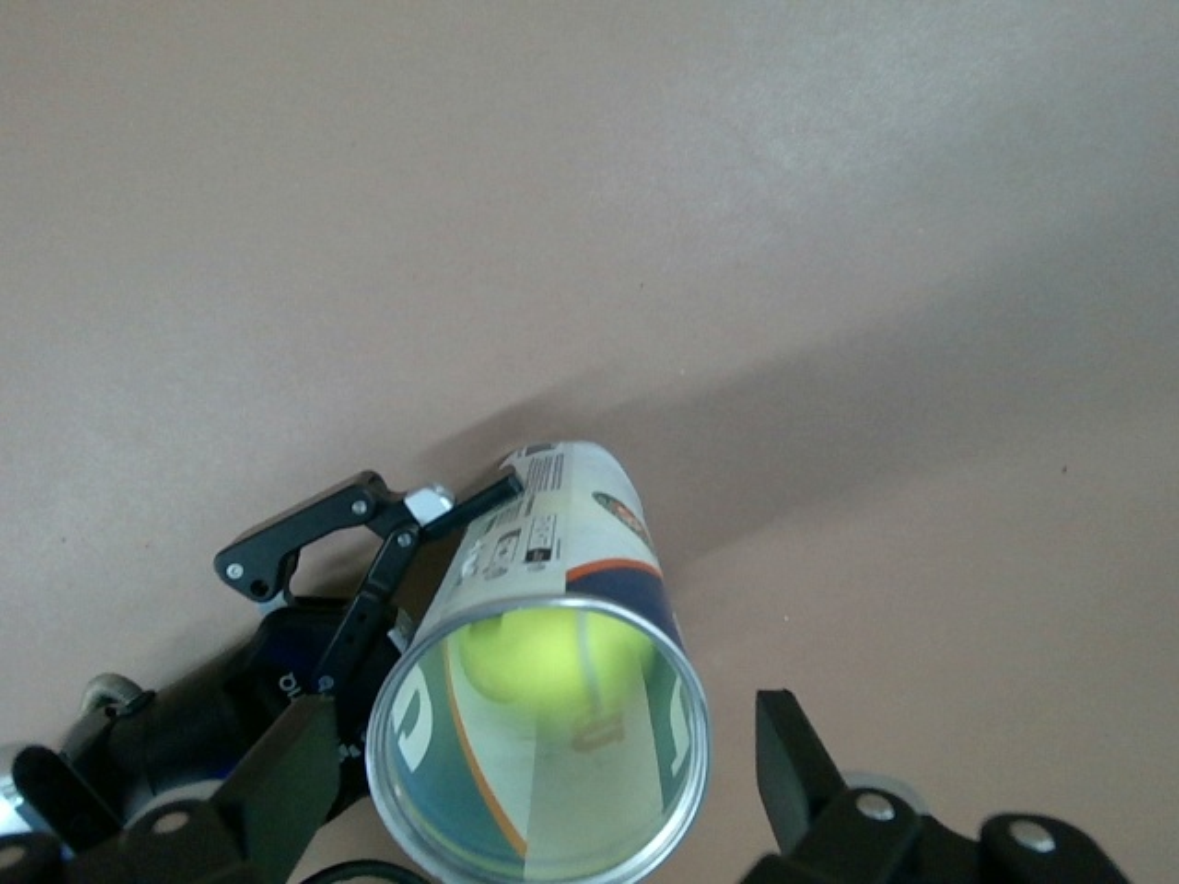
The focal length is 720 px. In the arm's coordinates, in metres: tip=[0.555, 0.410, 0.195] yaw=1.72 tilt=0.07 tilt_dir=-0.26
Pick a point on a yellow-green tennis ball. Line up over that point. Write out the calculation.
Yellow-green tennis ball: at (549, 662)
Where the gripper would land: (579, 496)
Gap right in the picture ≈ -0.006 m
Gap up in the picture ≈ -0.023 m
Picture right, in the arm's axes = (cos(yaw), sin(yaw)) = (cos(1.72), sin(1.72)) = (-0.149, 0.989)
Picture up, in the arm's axes = (-sin(yaw), cos(yaw)) = (-0.989, -0.149)
Move = gap right × picture right + gap up × picture up = -0.006 × (-0.149, 0.989) + (-0.023) × (-0.989, -0.149) = (0.024, -0.003) m
Target = tip + move = (0.555, 0.410) + (0.024, -0.003) = (0.579, 0.407) m
Length of the move = √(0.024² + (-0.003)²) = 0.024 m
Lined up to begin with (within 0.02 m)? 0.024 ≥ 0.02, so no
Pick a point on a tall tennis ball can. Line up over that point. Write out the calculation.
Tall tennis ball can: at (538, 726)
Where the gripper would land: (579, 496)
Gap right in the picture ≈ -0.009 m
Gap up in the picture ≈ -0.039 m
Picture right, in the arm's axes = (cos(yaw), sin(yaw)) = (cos(1.72), sin(1.72)) = (-0.149, 0.989)
Picture up, in the arm's axes = (-sin(yaw), cos(yaw)) = (-0.989, -0.149)
Move = gap right × picture right + gap up × picture up = -0.009 × (-0.149, 0.989) + (-0.039) × (-0.989, -0.149) = (0.040, -0.003) m
Target = tip + move = (0.555, 0.410) + (0.040, -0.003) = (0.595, 0.407) m
Length of the move = √(0.040² + (-0.003)²) = 0.040 m
Lined up to begin with (within 0.02 m)? 0.040 ≥ 0.02, so no
